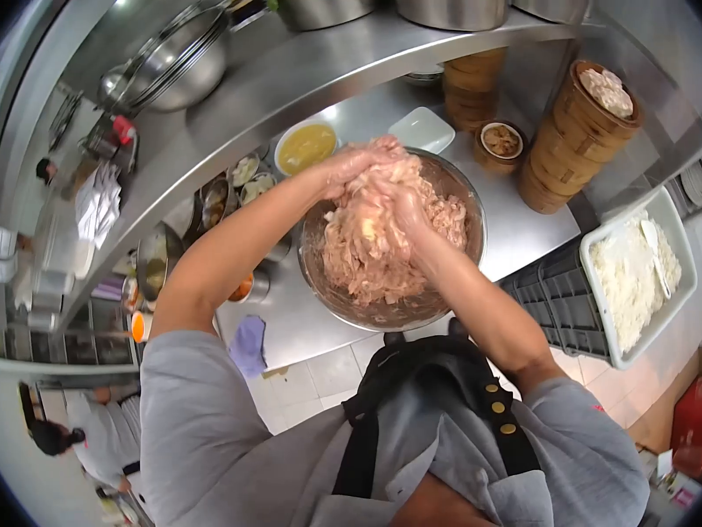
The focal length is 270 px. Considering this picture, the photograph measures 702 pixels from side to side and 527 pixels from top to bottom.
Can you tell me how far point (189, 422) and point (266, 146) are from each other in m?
0.85

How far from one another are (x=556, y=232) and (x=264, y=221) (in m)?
0.67

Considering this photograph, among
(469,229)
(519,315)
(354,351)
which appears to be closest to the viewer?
(519,315)

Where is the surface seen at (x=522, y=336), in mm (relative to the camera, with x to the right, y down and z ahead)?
(215, 94, 284)

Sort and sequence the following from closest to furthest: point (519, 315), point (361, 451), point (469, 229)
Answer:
1. point (361, 451)
2. point (519, 315)
3. point (469, 229)

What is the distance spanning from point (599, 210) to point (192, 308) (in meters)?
0.82

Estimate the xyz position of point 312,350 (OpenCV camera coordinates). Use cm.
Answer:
(-9.7, 22.1, 66.4)

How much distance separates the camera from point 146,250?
22.67 inches

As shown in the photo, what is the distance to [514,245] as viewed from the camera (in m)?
0.59

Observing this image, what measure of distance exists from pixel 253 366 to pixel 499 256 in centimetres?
70.2

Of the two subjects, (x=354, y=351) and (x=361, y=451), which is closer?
(x=361, y=451)

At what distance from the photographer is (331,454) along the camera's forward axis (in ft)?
0.61

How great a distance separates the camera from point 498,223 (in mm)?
612

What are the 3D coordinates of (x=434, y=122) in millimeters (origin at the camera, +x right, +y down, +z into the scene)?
(226, -385, 649)

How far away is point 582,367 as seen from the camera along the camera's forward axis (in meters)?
1.06

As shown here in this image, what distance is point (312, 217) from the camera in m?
0.59

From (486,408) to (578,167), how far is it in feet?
1.42

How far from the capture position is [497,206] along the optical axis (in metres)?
0.61

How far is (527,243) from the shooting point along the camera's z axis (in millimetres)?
577

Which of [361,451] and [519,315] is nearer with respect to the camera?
[361,451]

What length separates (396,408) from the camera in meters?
0.28

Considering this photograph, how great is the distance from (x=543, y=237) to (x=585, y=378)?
48.49 inches
